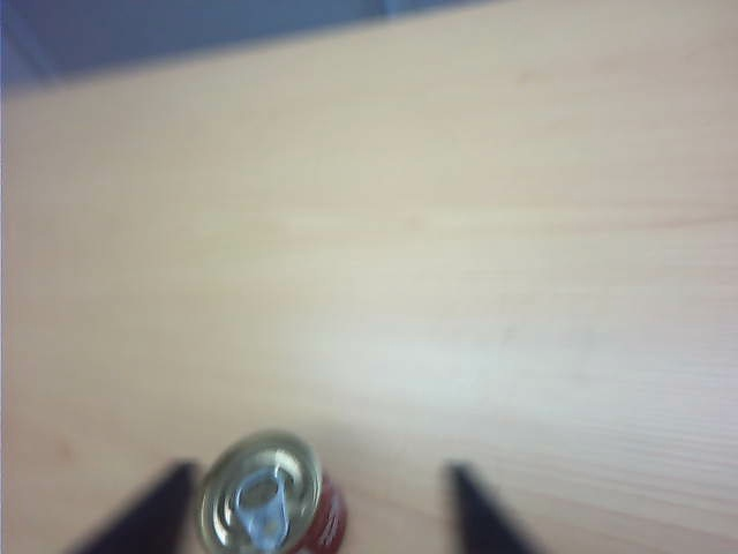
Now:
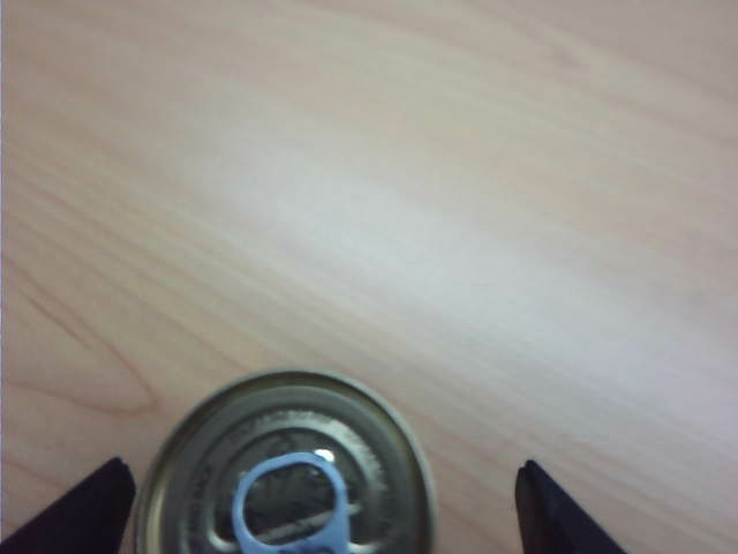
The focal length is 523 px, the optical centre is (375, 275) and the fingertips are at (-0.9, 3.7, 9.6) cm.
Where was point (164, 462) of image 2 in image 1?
[208, 479]
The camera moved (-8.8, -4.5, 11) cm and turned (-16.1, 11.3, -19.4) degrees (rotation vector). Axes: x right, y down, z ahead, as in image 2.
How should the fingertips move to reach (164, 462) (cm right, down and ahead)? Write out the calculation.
Same point in image 1: (208, 479)
Lens distortion: small
Corrected for the turn = (208, 479) rotated by (16.1, -11.3, 19.4) degrees = (61, 250)
Shift in y = 250 − 462 = -212 px
Pixels from centre = 250 − 275 = -25 px
Depth = (focal length × move down − pixels from centre × move ahead) / shift = (523 × (-4.5) − (-25) × 11) / (-212) = (-2353.5 − (-275)) / (-212) = -2078.5 / (-212) = 9.8 cm
Right of the camera = (x − centre x) × depth / focal length = (164 − 375) × 9.8 / 523 = -4.0 cm
Down from the camera = (y − centre y) × depth / focal length = (462 − 275) × 9.8 / 523 = 3.5 cm
From the fingertips = (right, down, depth) − fingertips = (-4.0, 3.5, 9.8) − (-0.9, 3.7, 9.6) = (-3.1, -0.2, 0.2) cm
Would closing now pinch that exact spot? maybe
